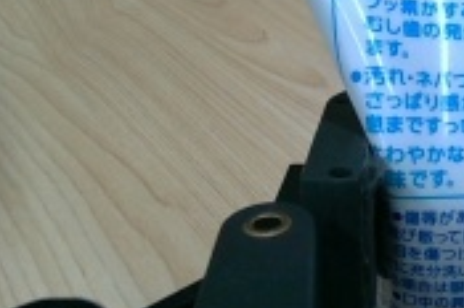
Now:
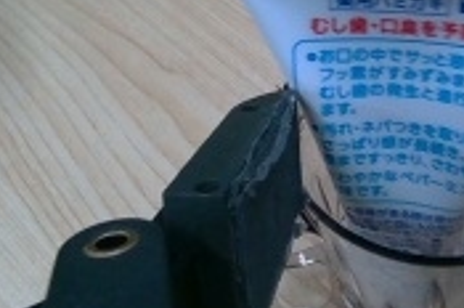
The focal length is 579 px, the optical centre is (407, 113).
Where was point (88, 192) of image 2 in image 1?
out of view
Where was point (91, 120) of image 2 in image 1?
[79, 263]
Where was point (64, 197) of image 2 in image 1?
out of view
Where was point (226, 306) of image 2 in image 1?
on the gripper
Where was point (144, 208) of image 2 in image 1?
out of view
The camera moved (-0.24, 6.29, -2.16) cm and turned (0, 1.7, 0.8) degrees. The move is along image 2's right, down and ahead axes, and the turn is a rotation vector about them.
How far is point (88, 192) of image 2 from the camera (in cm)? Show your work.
In image 1: out of view, so can't triangulate
Depth ~ 24.1 cm
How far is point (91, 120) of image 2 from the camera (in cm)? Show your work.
In image 1: (79, 263)
Lens distortion: small
Corrected for the turn = (79, 263) rotated by (0, -1.7, -0.8) degrees = (58, 270)
Shift in y = 270 - 120 = 150 px
Pixels from centre = 270 - 113 = 157 px
Depth = (focal length * move down - pixels from centre * move ahead) / shift = (579 * 6.29 - 157 * (-2.16)) / 150 = (3641.91 - (-339.12)) / 150 = 3981.03 / 150 = 26.5 cm
